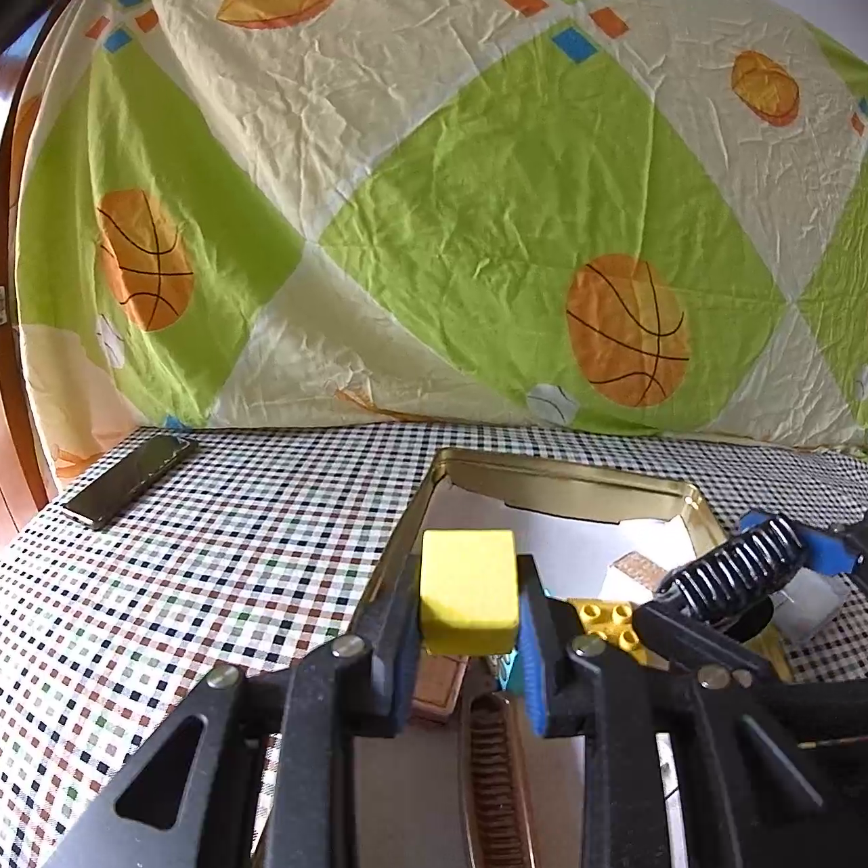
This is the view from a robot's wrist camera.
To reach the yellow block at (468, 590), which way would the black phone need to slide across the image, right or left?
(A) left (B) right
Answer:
B
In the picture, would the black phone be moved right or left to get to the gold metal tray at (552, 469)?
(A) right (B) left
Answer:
A
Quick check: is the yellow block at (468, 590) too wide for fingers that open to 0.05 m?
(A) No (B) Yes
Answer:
A
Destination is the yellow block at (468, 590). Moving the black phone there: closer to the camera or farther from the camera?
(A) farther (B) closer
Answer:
B
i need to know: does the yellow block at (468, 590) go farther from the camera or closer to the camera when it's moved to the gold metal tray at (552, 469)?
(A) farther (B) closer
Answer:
A
